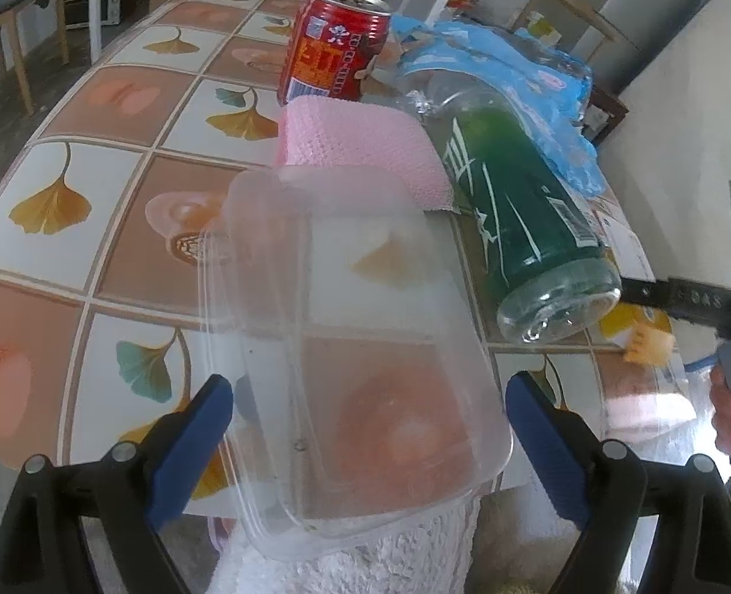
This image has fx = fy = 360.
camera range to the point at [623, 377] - 9 in.
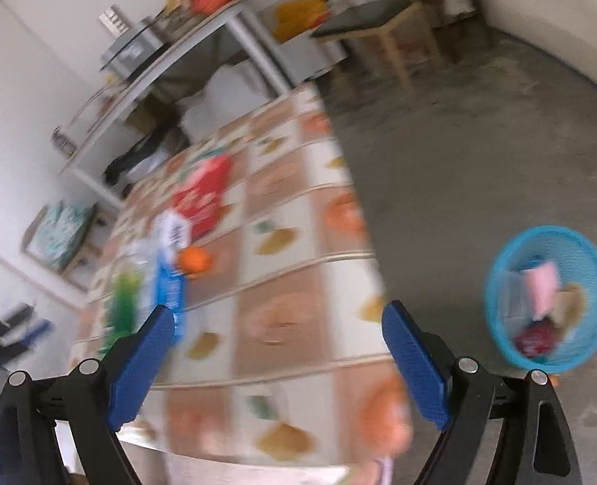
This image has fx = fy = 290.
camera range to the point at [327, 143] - 15 in.
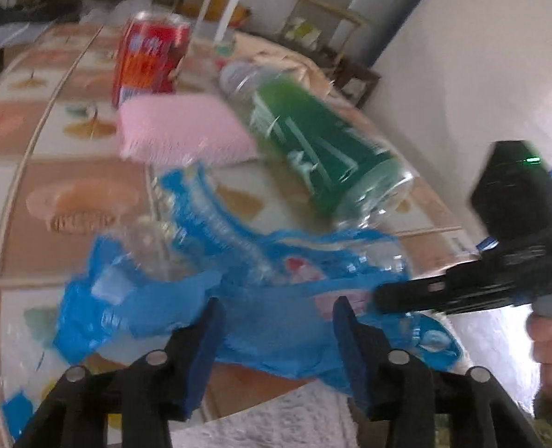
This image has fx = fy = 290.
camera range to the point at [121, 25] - 18 in.
